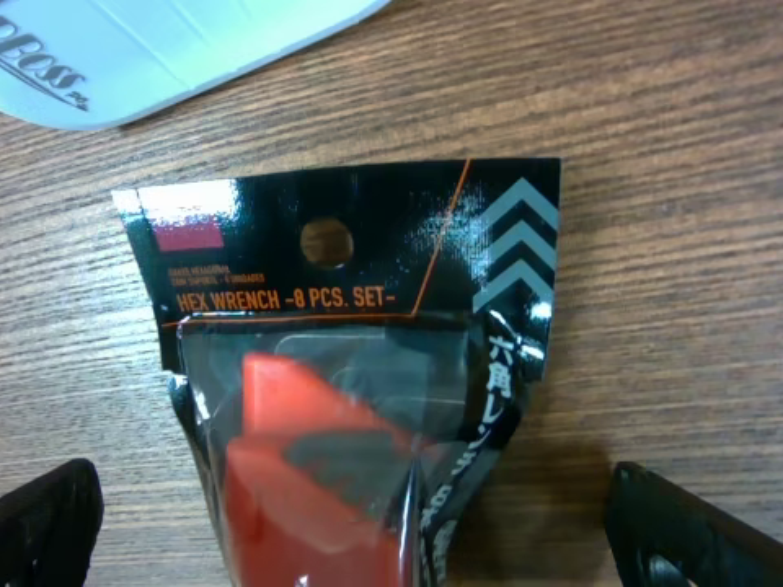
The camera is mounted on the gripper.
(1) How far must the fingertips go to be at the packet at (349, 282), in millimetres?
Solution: 37 millimetres
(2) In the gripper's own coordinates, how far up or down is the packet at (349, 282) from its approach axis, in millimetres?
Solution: 32 millimetres up
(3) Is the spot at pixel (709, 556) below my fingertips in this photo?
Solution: yes
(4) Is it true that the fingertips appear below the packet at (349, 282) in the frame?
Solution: yes
